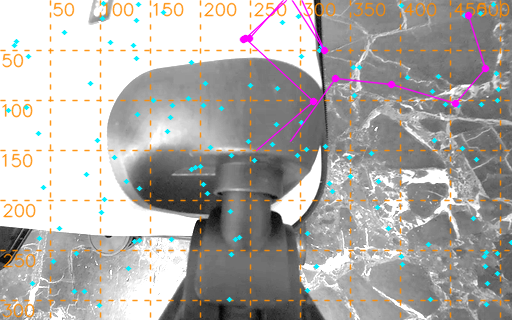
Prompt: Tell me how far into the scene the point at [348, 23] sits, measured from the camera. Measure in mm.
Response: 339

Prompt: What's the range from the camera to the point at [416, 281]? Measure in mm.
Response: 266

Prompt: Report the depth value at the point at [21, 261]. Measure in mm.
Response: 316

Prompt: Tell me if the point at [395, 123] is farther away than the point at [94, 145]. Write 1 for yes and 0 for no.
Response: 1

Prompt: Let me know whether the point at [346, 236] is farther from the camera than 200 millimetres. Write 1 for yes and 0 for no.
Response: 1

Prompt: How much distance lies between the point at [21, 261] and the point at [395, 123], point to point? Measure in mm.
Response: 603

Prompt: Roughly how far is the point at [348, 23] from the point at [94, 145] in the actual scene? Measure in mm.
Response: 378

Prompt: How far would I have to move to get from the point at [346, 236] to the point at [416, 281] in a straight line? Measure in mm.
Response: 86

